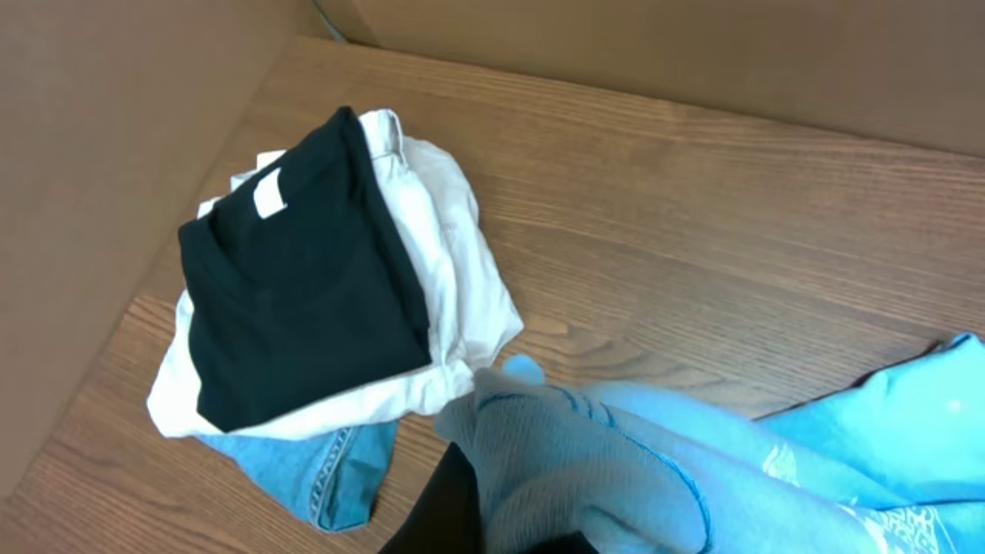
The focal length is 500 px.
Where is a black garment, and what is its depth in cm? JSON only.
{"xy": [310, 320], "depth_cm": 37.2}
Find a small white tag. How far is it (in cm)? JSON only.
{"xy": [268, 200], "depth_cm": 39.1}
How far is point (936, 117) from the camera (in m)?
0.403
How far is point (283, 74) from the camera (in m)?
0.635
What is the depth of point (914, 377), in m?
0.356
